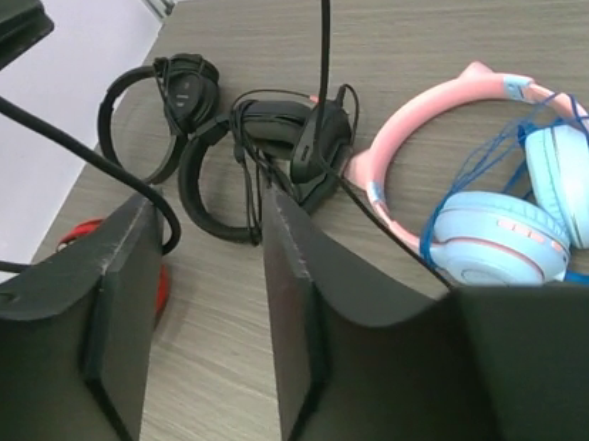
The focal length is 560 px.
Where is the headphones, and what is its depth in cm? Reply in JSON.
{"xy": [492, 238], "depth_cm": 37.6}
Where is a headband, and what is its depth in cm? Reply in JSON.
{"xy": [477, 83], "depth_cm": 50.2}
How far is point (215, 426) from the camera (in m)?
0.48
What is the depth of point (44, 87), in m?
0.78
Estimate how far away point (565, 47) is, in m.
0.51
